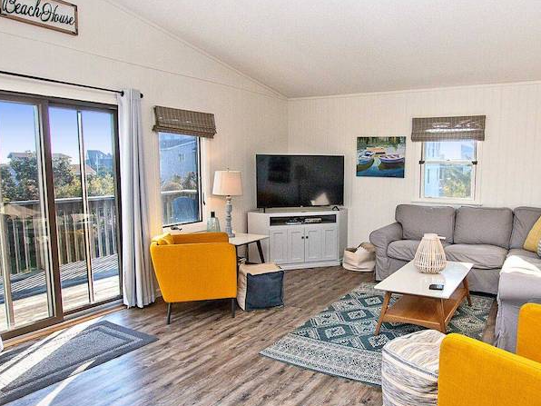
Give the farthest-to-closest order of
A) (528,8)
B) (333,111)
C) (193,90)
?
(333,111) → (193,90) → (528,8)

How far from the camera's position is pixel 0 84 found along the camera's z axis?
145 inches

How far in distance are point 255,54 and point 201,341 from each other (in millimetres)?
3230

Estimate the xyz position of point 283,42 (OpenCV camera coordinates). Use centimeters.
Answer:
(17, -170, 460)

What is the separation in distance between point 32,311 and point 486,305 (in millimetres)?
4177

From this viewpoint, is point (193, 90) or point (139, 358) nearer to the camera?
point (139, 358)

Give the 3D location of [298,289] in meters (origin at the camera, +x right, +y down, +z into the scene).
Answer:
(0.34, 0.98, 4.82)

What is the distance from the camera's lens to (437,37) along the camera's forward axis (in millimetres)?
3909

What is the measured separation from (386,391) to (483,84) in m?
4.18

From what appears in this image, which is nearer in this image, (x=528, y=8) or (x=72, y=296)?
(x=528, y=8)

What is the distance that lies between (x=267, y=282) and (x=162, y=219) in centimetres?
143

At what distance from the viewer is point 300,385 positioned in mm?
2769

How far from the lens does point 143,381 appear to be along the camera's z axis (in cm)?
299

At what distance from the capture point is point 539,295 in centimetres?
262

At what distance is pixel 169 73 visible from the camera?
15.9 ft

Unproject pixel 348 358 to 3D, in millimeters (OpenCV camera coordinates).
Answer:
(581, 1145, 3052)

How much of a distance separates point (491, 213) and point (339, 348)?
109 inches

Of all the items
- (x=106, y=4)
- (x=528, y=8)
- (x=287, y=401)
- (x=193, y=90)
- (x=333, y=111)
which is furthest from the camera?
(x=333, y=111)

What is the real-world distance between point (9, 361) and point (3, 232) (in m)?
1.03

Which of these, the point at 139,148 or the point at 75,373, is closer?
the point at 75,373

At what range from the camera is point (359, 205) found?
239 inches

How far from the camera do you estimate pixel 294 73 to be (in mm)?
5485

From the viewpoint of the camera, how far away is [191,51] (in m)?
5.08
